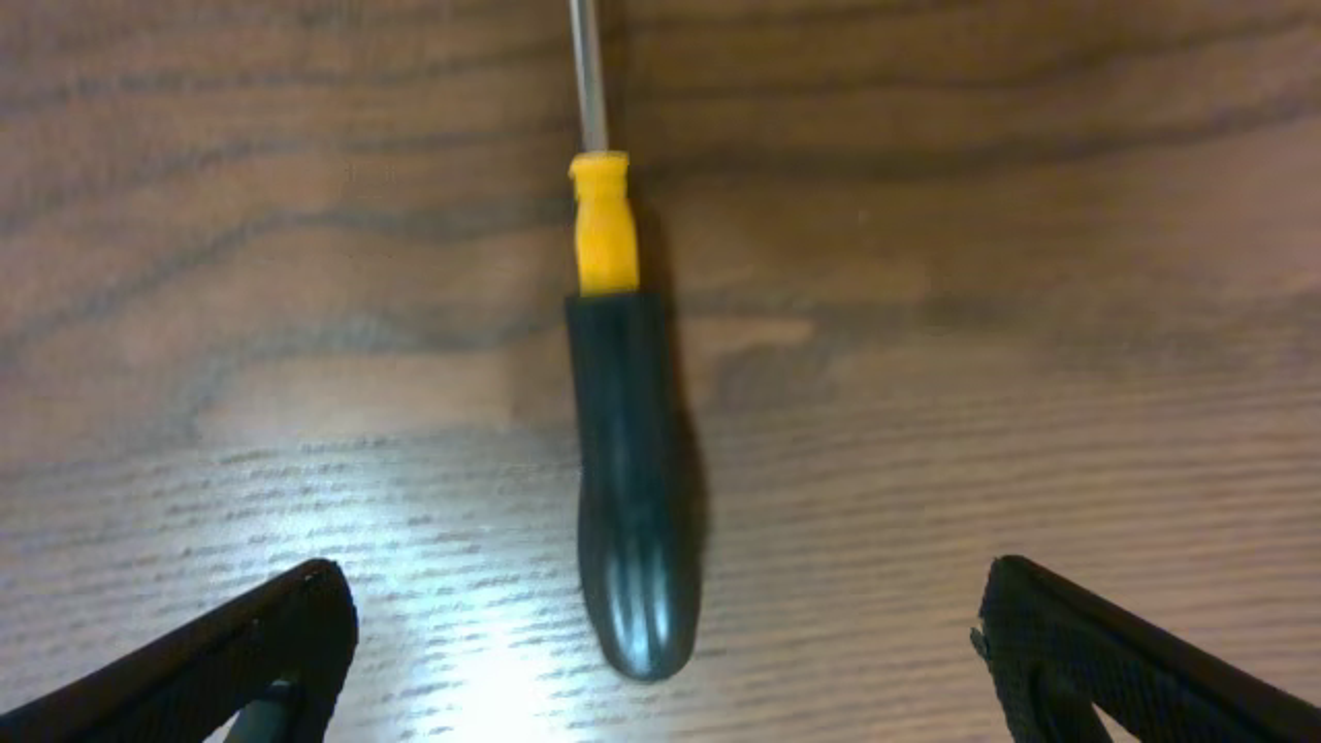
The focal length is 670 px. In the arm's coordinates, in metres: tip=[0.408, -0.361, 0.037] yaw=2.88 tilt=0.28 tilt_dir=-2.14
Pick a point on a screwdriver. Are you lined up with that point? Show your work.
Screwdriver: pixel (634, 498)
Spot straight below the gripper: (640, 533)
Error right in the picture ≈ -0.001 m
Error up in the picture ≈ 0.006 m
Picture right, in the arm's axes = (cos(yaw), sin(yaw)) = (cos(2.88), sin(2.88)) = (-0.966, 0.259)
Picture up, in the arm's axes = (-sin(yaw), cos(yaw)) = (-0.259, -0.966)
Move = error right × picture right + error up × picture up = -0.001 × (-0.966, 0.259) + 0.006 × (-0.259, -0.966) = (-0.001, -0.006) m
Goal = tip + move = (0.408, -0.361) + (-0.001, -0.006) = (0.407, -0.367) m
Length of the move = √((-0.001)² + (-0.006)²) = 0.006 m
Lined up (within 0.02 m)? 0.006 < 0.02, so yes
